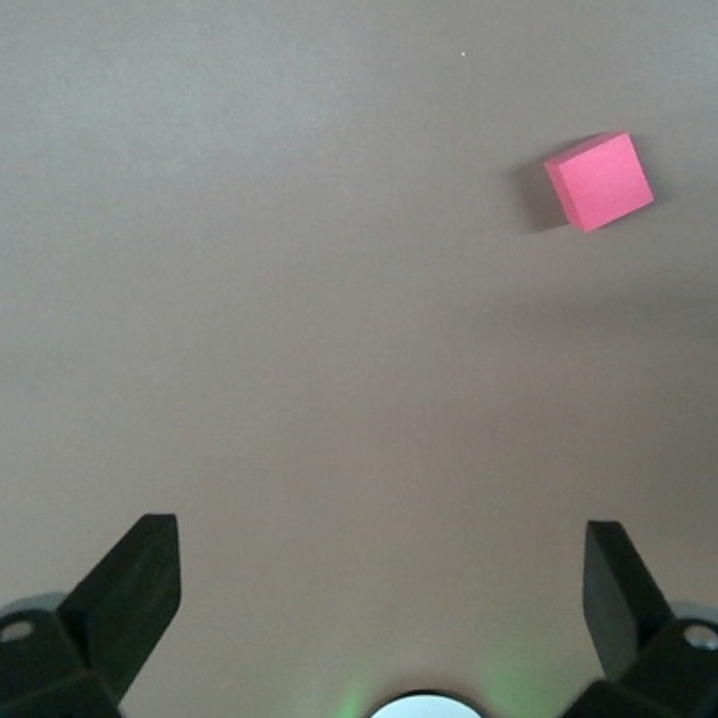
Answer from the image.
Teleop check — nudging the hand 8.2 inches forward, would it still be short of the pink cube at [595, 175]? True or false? True.
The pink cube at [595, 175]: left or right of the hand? Right.
